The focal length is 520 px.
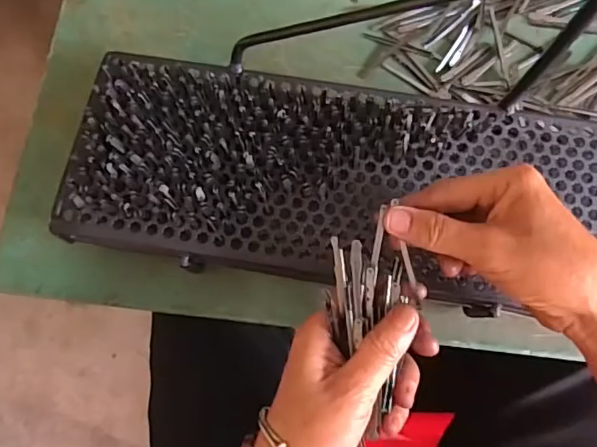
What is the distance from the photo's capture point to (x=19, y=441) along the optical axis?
3.281 feet

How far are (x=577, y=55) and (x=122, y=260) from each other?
0.43m

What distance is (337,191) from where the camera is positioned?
14.28 inches

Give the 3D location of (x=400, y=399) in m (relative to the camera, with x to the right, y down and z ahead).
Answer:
(0.058, 0.099, 0.300)

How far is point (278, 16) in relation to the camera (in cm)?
46.5

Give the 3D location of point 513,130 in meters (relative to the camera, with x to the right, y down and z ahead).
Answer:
(0.158, -0.069, 0.370)

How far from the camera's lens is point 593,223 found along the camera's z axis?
355 mm

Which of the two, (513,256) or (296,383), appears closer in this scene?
(513,256)

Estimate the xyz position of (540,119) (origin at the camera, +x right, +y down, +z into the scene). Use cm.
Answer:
(17.7, -7.7, 36.8)

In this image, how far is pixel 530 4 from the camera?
0.46 meters

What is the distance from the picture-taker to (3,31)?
45.76 inches

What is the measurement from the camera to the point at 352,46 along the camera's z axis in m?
0.46

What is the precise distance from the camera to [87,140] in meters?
0.36

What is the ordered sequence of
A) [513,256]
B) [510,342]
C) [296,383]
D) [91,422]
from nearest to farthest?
1. [513,256]
2. [296,383]
3. [510,342]
4. [91,422]

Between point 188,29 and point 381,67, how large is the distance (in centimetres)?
18.0

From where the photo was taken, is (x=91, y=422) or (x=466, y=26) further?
(x=91, y=422)

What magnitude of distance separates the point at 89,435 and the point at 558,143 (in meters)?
0.96

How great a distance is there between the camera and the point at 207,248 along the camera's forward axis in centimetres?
35.5

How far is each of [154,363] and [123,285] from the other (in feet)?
0.41

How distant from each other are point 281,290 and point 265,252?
6.4cm

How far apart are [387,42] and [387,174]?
0.514ft

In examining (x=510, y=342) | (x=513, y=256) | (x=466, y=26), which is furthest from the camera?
(x=466, y=26)
